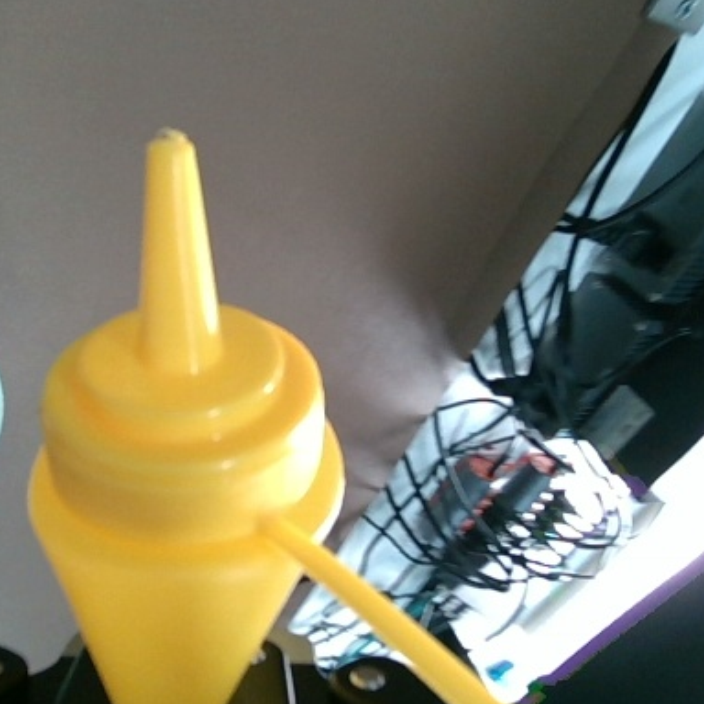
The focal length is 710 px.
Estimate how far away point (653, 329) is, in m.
0.47
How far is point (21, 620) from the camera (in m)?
0.54
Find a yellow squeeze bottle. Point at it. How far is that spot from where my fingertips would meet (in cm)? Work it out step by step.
Where the fingertips would meet: pixel (209, 602), depth ≈ 16.4 cm
Yellow squeeze bottle: pixel (187, 479), depth ≈ 8.5 cm
Forward = object depth - fingertip depth = 8.5 - 16.4 = -7.9 cm
Right of the fingertips ≈ 0.3 cm
Down from the fingertips ≈ -4.4 cm
Straight-line distance = √(forward² + right² + down²) = √((-7.9)² + 0.3² + (-4.4)²) = 9.0 cm
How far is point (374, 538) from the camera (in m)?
0.66
